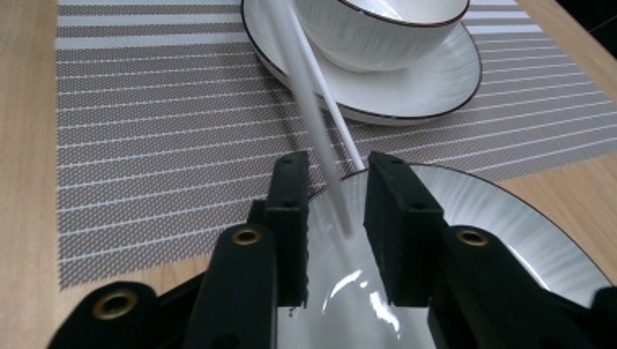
What depth would a depth sensor at the camera report for the striped-rim plate @ (520, 241)? (in cm)
roughly 18.4 cm
Estimate the distance that separates the surface at (543, 224) and the striped-rim plate @ (520, 241). (in cm)
roughly 1.3 cm
Distance of the surface at (543, 224) from the lens? (in cm)
roughly 17.9 cm
How far away from the viewer does the surface at (137, 198) sit? (in cm)
roughly 17.9 cm
In terms of distance to the camera, which is greater: the striped mat @ (163, 119) or the surface at (569, 7)?
the surface at (569, 7)
distance from the surface at (137, 198) to the striped mat @ (163, 119)? (in cm)
roughly 5.4 cm
Depth to the surface at (549, 166), please. (in cm)
roughly 26.8 cm
Tell me the distance from the viewpoint to the surface at (343, 163). (in cm)
roughly 22.2 cm
